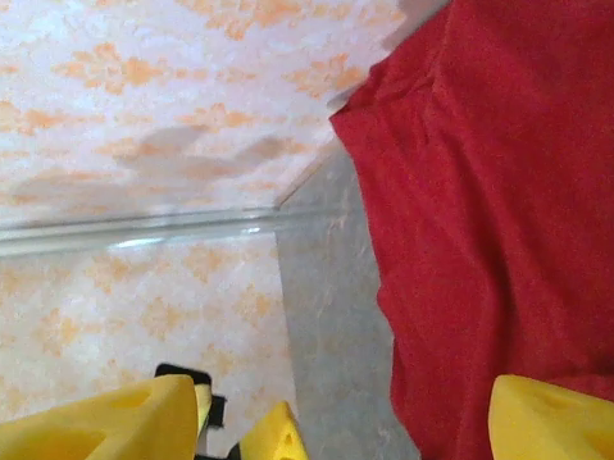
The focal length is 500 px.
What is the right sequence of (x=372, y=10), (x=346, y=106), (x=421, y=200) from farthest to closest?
(x=346, y=106), (x=421, y=200), (x=372, y=10)

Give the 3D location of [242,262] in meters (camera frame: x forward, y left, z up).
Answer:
(0.721, 0.090, -0.045)

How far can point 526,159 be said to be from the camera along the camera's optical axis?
174 millimetres

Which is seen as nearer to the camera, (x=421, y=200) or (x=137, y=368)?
(x=421, y=200)

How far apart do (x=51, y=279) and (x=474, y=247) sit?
0.60 metres

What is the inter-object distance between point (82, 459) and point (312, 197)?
1.387ft

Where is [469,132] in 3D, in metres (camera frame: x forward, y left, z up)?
(0.190, -0.063, 0.038)

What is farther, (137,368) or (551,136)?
(137,368)

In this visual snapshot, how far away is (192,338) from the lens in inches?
27.09

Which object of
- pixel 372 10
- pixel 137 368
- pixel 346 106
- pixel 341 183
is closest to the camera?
pixel 372 10

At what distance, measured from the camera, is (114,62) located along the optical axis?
26.2cm

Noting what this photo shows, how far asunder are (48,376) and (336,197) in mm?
454

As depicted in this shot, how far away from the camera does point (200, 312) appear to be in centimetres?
69.6

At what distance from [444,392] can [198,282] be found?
49.6 cm

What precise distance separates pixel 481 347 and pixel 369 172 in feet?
0.46

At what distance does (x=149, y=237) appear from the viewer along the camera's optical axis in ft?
2.22

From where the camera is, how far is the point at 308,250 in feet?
1.71

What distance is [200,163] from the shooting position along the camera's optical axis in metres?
0.46

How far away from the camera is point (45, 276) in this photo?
0.65 m

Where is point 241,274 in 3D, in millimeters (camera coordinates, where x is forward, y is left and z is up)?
(718, 91, -63)

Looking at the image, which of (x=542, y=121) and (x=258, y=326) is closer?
(x=542, y=121)

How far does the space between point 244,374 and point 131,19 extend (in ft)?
1.82

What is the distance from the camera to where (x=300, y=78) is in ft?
0.99
